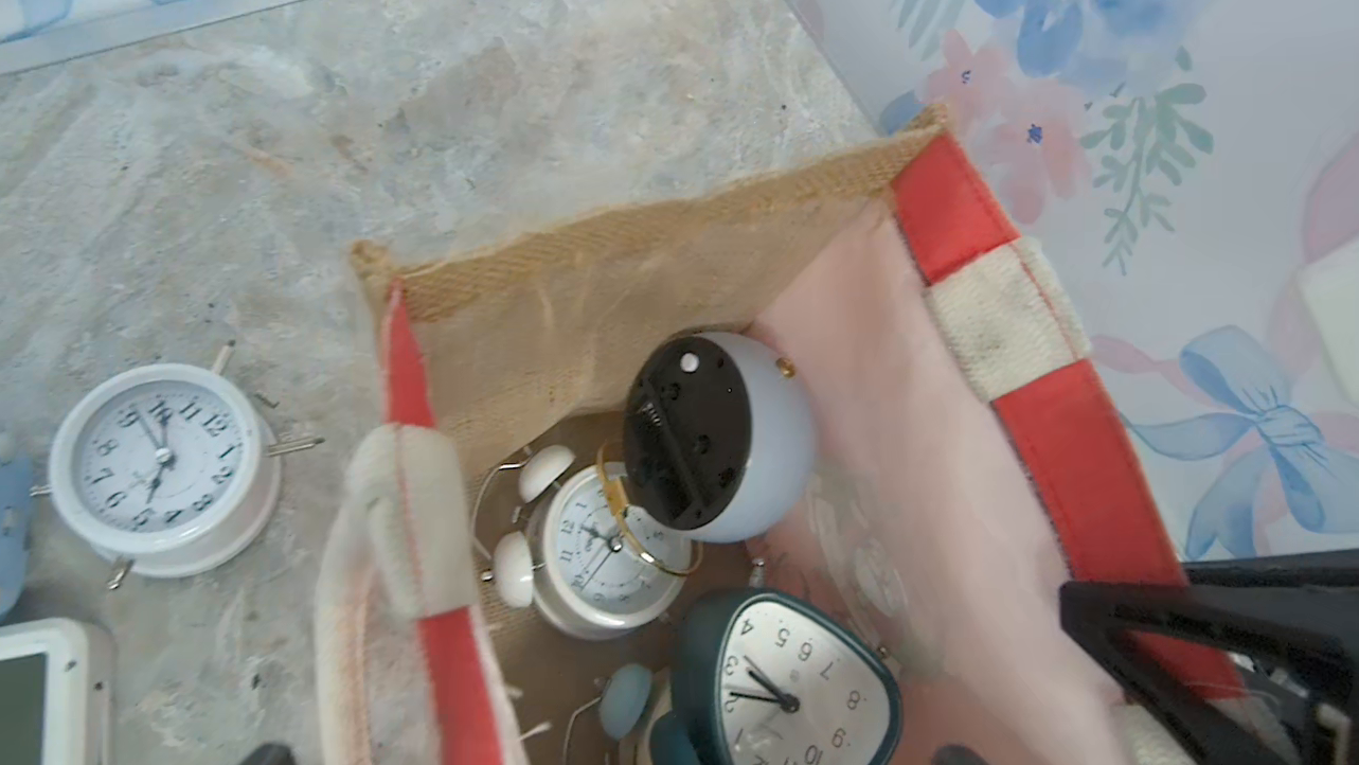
Starting at the white round clock at (159, 470) and applying the offset to the white twin-bell clock at (593, 561) twice, on which side of the white twin-bell clock at (593, 561) do you land, left or right?
right
If a spotlight sweeping sideways lit the white twin-bell clock at (593, 561) first and then the white round clock at (159, 470), which way was it moving, left or right?
left
After rotating the image 180 degrees, would the teal rounded-triangle clock at (787, 704) be shown higher than the pale blue dome clock at (750, 439)?
yes
Cropping in from just one edge, from which edge, top or bottom, would the white twin-bell clock at (593, 561) survive longer than the pale blue dome clock at (750, 439)?
top
